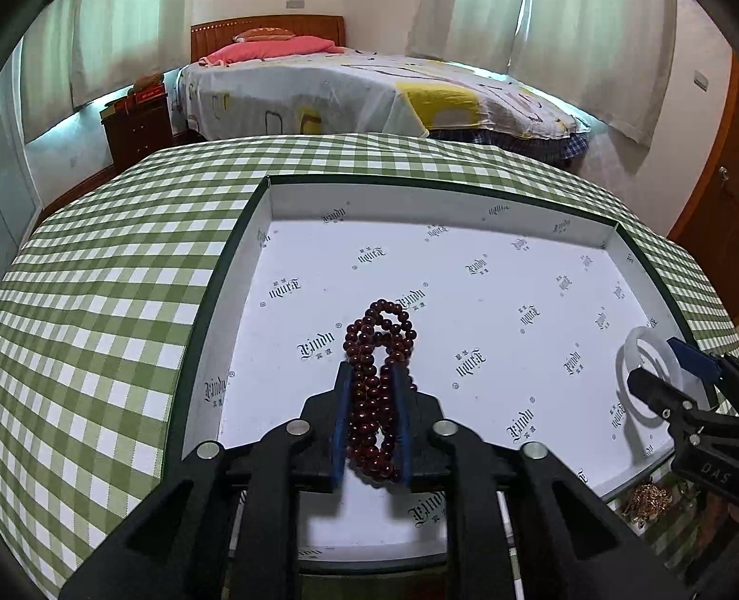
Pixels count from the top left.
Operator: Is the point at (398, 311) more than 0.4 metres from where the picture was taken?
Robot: no
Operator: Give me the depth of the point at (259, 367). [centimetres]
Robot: 13.0
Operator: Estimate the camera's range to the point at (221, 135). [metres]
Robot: 0.941
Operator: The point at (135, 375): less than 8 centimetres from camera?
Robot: no
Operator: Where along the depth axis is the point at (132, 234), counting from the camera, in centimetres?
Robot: 19.0
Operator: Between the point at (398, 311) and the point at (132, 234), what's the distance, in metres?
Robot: 0.235
